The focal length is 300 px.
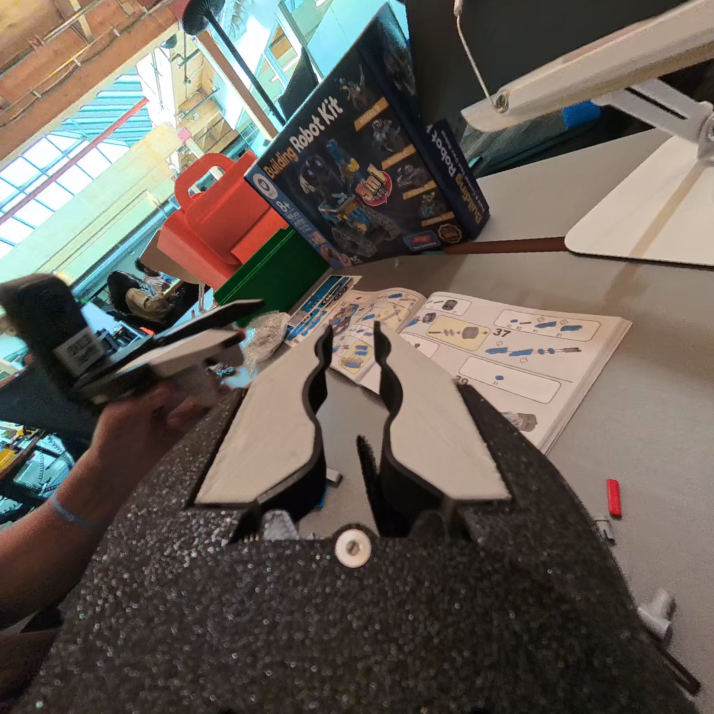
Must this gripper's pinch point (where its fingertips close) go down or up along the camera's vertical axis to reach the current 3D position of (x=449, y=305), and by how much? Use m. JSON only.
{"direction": "up", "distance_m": 0.035}

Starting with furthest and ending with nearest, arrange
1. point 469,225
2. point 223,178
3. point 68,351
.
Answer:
point 223,178 > point 469,225 > point 68,351

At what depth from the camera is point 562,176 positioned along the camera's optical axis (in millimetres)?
340

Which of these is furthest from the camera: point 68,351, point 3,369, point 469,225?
point 3,369

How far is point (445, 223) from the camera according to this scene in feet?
1.202

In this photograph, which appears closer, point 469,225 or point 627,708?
point 627,708

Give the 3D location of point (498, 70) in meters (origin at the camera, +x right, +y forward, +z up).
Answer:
(0.095, 0.200, 0.192)

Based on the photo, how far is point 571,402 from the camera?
181 mm

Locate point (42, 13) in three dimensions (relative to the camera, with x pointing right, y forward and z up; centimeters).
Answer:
(-326.9, 311.8, 357.1)

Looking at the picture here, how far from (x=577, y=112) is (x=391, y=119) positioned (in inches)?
77.74

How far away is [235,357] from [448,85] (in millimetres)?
303

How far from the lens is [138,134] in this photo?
15.862 ft

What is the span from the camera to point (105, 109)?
4493 mm

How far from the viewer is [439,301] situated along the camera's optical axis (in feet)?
0.997

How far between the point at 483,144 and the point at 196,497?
10.128ft

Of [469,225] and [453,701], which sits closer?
[453,701]

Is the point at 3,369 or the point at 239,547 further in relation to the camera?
the point at 3,369

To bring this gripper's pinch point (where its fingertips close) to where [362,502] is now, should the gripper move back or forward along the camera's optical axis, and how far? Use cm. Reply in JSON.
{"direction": "forward", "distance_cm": 7.4}

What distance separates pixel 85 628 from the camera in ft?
0.150

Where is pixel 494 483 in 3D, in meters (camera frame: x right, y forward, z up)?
(0.030, 0.066, -0.028)

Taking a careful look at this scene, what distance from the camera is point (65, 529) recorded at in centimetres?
29.7

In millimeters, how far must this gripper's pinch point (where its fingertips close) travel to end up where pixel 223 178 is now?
753

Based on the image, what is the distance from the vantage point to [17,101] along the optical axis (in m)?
3.333

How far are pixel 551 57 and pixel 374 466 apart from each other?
0.282 m

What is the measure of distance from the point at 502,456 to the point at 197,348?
20.8 centimetres

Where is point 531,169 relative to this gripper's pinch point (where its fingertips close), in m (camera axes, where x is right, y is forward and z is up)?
(0.231, 0.243, 0.233)

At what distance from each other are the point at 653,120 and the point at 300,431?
0.313 m
